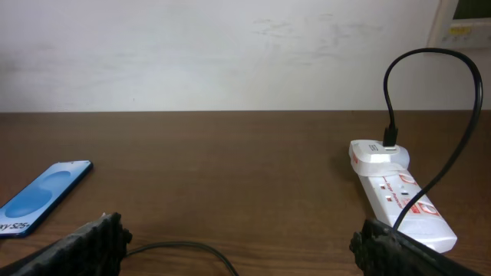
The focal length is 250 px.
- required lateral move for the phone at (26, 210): left
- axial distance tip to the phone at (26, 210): 19.4 centimetres
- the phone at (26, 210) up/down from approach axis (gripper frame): down: 16.3 centimetres
